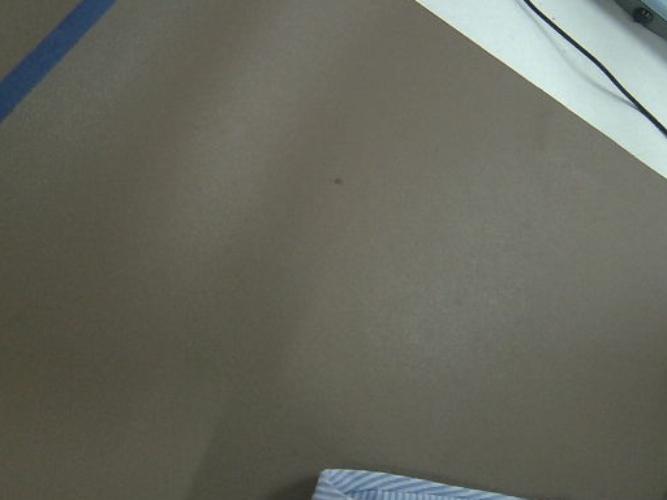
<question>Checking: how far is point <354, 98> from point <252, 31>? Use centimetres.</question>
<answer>5.3</answer>
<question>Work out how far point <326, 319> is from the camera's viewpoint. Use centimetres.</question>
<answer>23.1</answer>
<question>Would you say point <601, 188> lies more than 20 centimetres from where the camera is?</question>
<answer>yes</answer>
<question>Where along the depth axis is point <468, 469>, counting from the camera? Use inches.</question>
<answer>9.2</answer>
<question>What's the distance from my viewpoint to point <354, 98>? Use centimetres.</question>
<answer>27.1</answer>
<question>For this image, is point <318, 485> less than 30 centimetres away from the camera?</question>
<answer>yes</answer>
